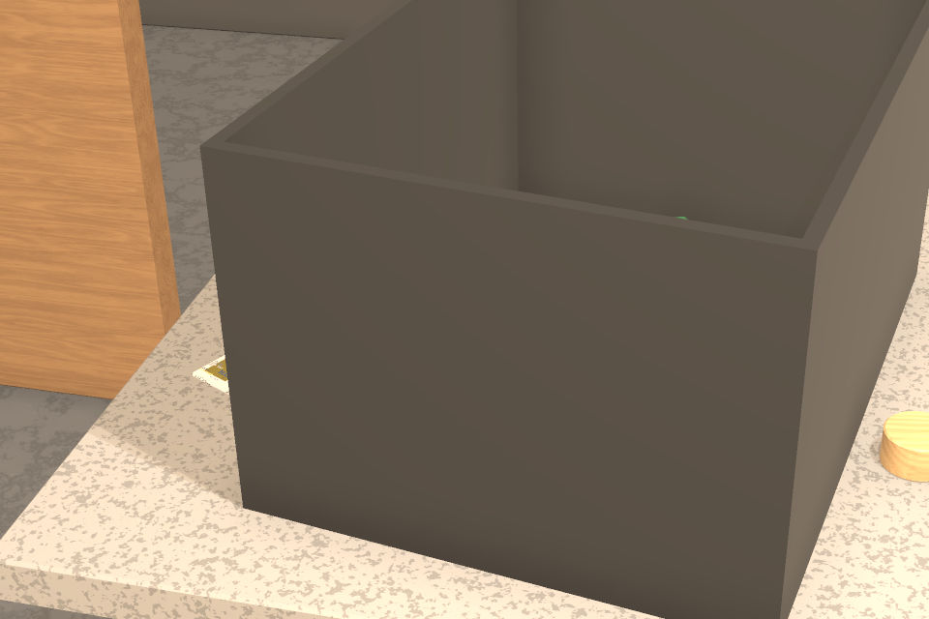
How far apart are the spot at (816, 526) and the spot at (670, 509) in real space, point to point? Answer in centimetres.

11.2 cm

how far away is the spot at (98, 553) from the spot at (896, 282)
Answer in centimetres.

50.2 cm

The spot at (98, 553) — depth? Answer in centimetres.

83.8 cm

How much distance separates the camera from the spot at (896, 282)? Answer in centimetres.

96.6 cm

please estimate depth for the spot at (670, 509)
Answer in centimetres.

74.9 cm

